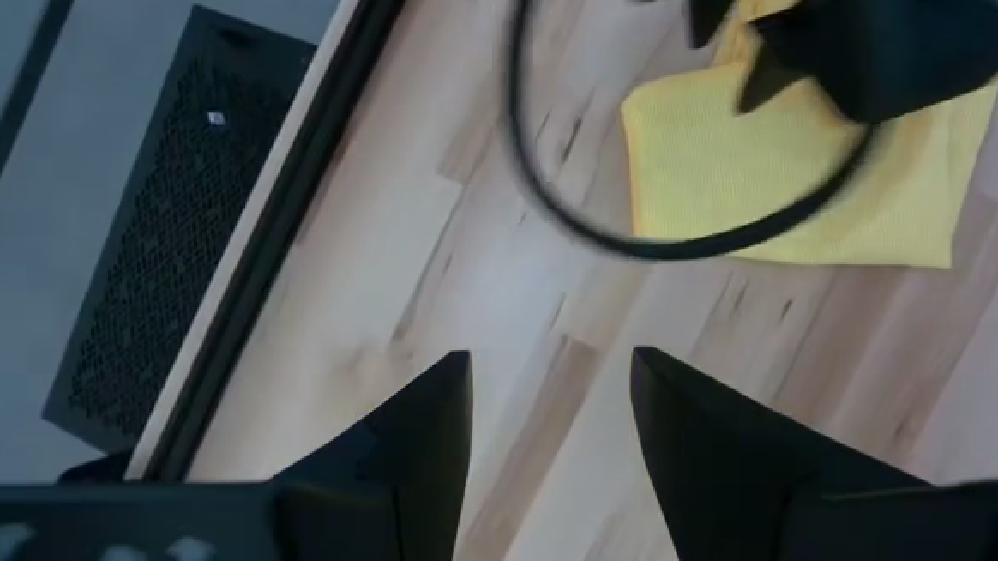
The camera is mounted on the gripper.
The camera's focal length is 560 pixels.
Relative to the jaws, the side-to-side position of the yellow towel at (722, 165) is 0.13 m to the right.
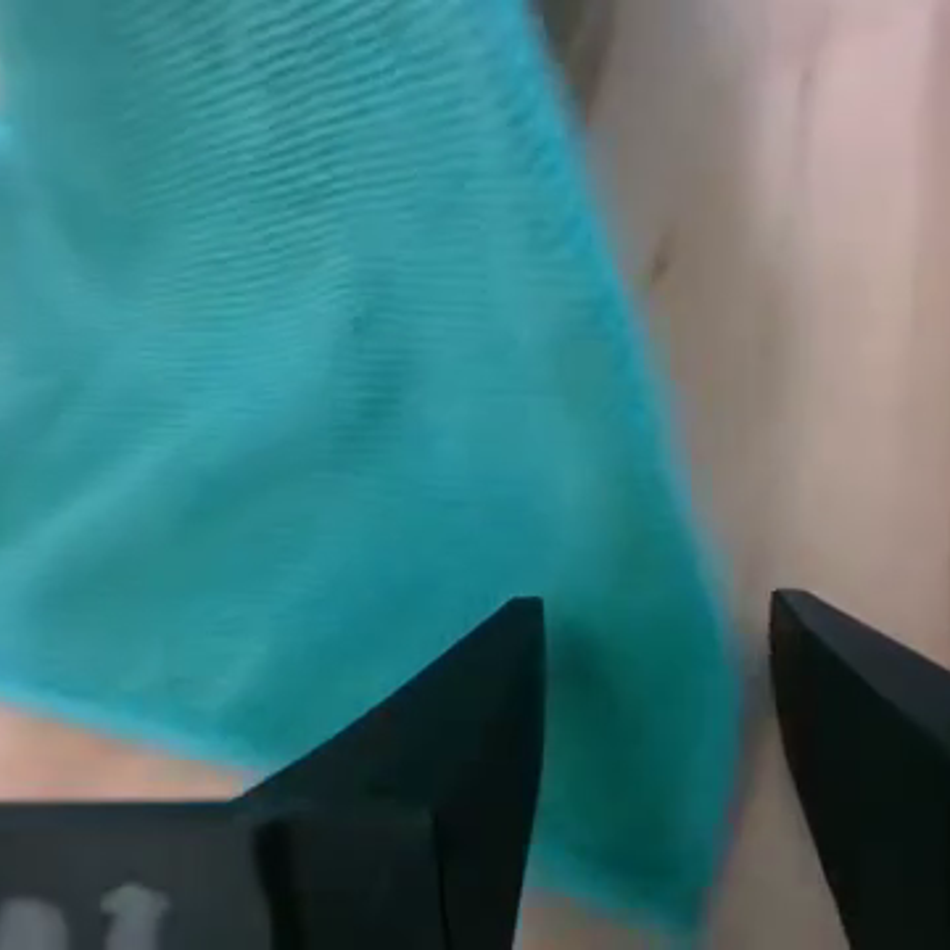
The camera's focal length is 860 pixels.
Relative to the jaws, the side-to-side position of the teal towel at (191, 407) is 0.08 m to the left.
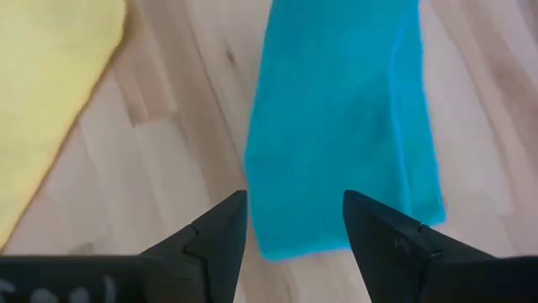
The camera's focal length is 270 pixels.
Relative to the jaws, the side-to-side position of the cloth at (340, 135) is 0.05 m to the right.
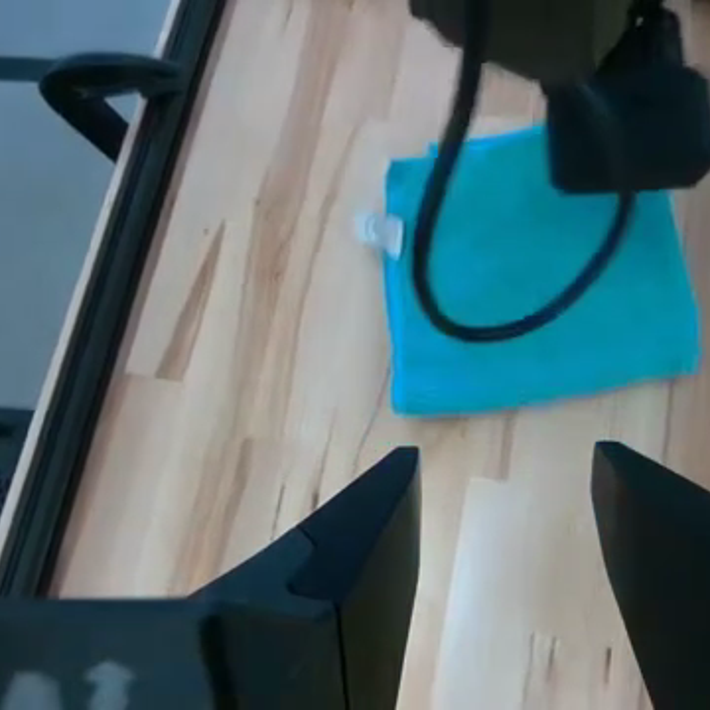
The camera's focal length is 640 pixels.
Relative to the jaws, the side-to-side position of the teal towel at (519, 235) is 0.03 m to the right.
